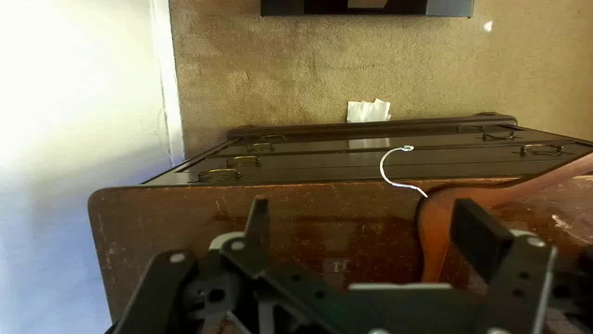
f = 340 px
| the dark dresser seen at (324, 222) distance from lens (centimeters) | 45.6 |
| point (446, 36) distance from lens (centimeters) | 110.6 |
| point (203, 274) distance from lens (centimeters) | 10.9 |
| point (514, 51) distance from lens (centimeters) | 110.2 |
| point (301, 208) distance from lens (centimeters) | 45.5 |
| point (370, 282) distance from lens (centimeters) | 47.1 |
